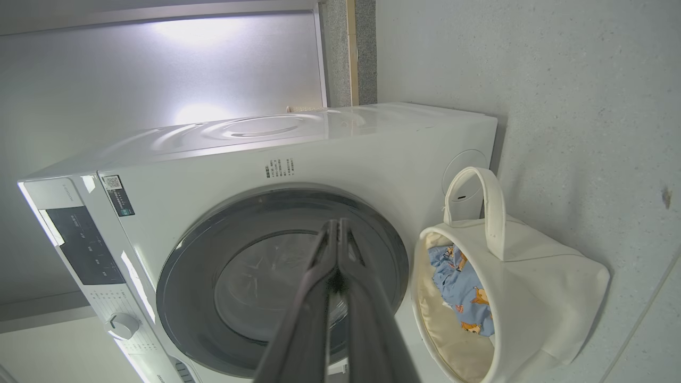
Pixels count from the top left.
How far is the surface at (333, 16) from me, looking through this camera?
98.9 centimetres

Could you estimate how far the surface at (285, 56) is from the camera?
112.7 centimetres

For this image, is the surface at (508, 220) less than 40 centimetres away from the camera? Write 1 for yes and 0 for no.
0

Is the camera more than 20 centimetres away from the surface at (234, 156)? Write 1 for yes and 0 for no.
1

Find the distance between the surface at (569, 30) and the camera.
38.8 centimetres

